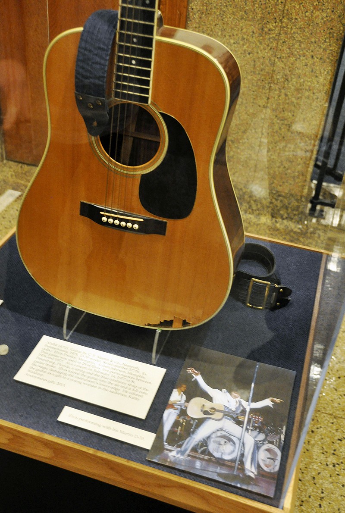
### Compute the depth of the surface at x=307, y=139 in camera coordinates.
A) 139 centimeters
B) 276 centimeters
A

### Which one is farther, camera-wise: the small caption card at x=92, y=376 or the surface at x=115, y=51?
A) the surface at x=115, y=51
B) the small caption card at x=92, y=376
B

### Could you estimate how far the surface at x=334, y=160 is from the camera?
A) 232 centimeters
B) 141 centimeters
B

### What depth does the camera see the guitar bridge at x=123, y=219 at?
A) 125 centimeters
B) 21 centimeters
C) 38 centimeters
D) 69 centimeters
A

